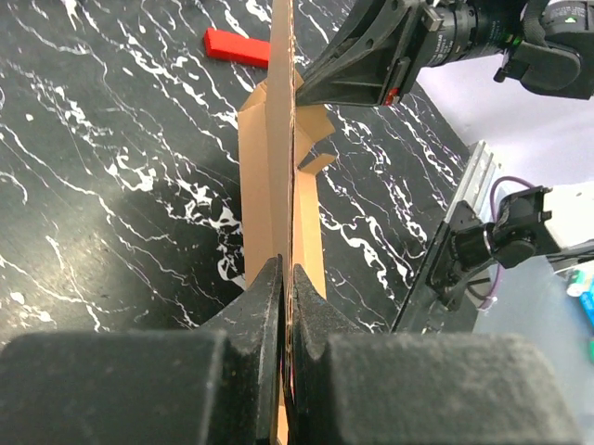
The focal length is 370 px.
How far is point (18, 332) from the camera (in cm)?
25.2
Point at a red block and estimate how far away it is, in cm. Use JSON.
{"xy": [224, 45], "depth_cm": 41.5}
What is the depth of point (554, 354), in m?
0.66
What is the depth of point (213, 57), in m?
0.42
